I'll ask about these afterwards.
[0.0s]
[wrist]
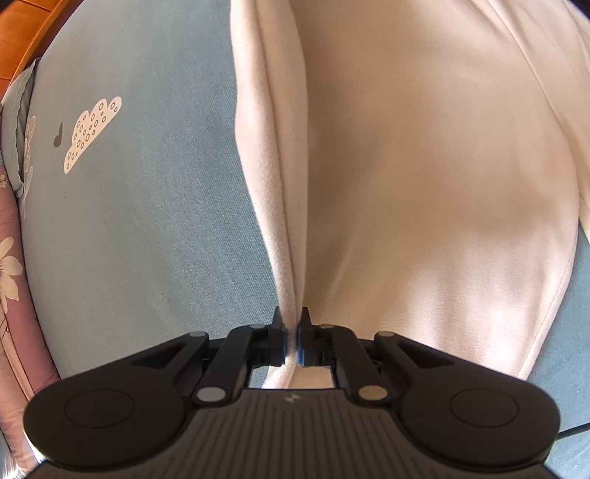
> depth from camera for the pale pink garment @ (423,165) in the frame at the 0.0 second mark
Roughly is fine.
approximately 14 centimetres
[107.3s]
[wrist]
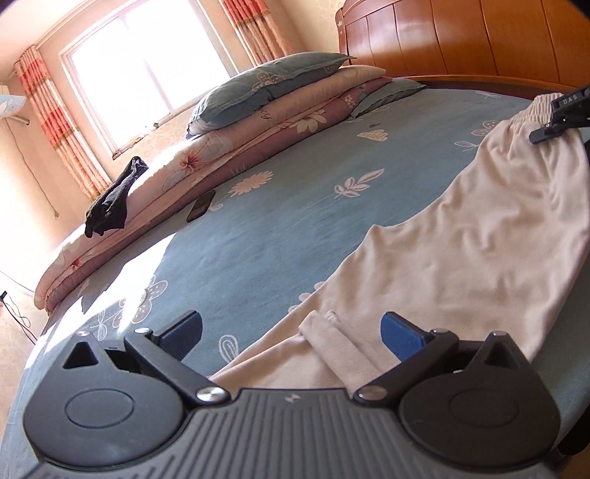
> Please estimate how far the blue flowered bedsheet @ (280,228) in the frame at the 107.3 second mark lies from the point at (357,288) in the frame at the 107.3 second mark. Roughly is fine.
approximately 25 centimetres
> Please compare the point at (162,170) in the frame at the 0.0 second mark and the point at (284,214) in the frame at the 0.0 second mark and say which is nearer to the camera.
the point at (284,214) in the frame at the 0.0 second mark
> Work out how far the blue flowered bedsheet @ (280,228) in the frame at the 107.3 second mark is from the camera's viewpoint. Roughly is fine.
approximately 53 centimetres
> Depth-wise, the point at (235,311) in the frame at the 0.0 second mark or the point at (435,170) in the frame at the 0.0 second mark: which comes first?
the point at (435,170) in the frame at the 0.0 second mark
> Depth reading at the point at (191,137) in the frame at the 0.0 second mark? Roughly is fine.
approximately 19 centimetres
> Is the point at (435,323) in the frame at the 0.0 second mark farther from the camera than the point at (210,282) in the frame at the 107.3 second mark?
no
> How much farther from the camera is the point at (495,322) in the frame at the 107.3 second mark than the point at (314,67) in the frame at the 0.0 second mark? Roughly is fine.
3 centimetres
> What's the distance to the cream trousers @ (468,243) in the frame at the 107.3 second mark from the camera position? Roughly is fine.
approximately 28 centimetres
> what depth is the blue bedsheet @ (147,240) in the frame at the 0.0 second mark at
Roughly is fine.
approximately 21 centimetres
